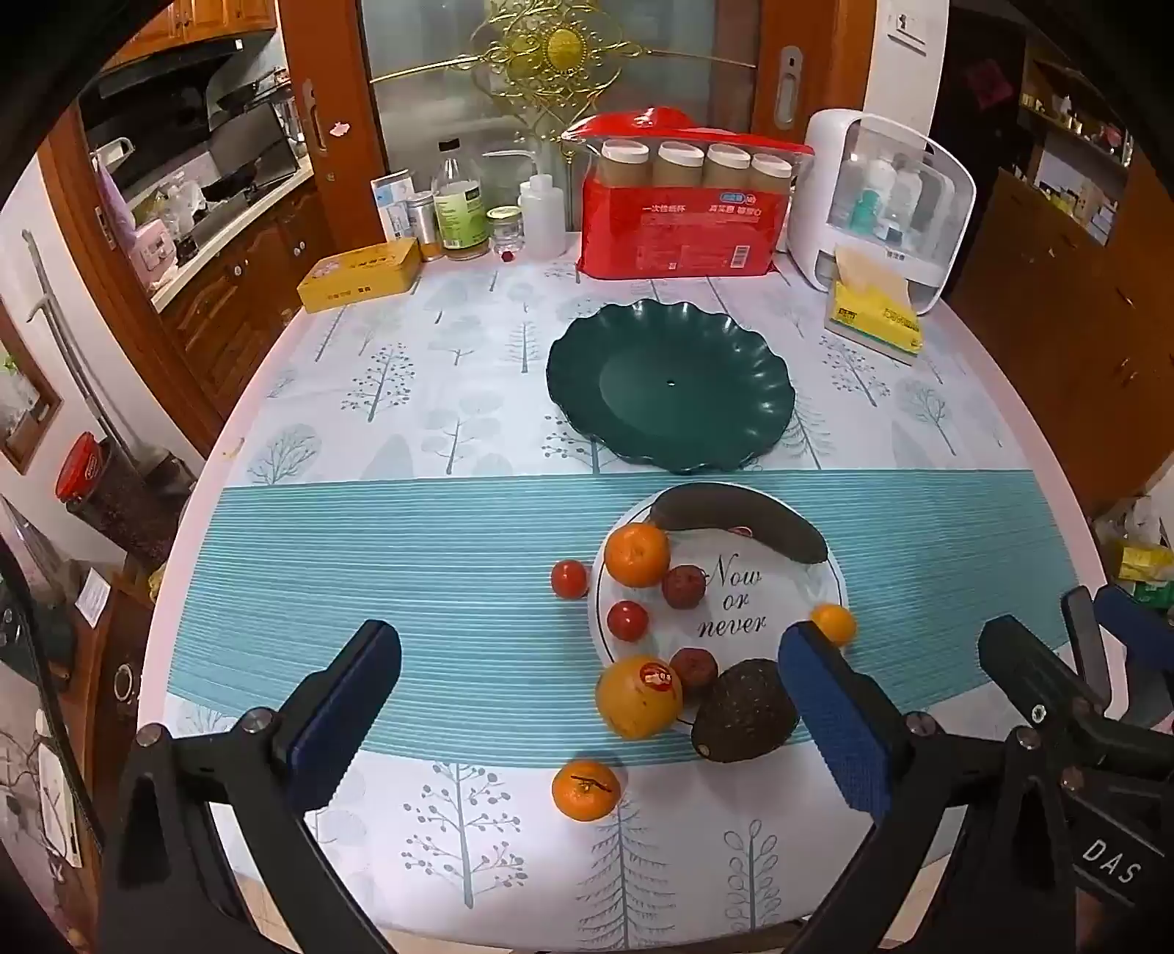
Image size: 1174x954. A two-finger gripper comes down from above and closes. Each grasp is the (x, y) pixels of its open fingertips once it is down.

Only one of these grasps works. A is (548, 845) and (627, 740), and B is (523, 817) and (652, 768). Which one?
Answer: B

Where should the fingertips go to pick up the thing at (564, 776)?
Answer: [[536, 781], [635, 796]]

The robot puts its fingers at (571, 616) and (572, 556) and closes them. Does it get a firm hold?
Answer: Yes

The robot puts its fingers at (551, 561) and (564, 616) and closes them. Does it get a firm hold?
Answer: Yes

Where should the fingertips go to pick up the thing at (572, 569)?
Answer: [[549, 605], [588, 566]]

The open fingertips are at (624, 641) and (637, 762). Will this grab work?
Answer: Yes

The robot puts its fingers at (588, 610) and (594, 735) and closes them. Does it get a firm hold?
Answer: No

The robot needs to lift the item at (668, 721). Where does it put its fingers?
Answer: [[589, 667], [686, 732]]

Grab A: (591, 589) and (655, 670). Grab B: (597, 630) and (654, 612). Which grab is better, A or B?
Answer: B

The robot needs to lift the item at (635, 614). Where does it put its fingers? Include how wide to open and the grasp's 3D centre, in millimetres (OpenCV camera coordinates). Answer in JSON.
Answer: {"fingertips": [[593, 617], [659, 632]], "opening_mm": 47, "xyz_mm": [29, 88, 301]}

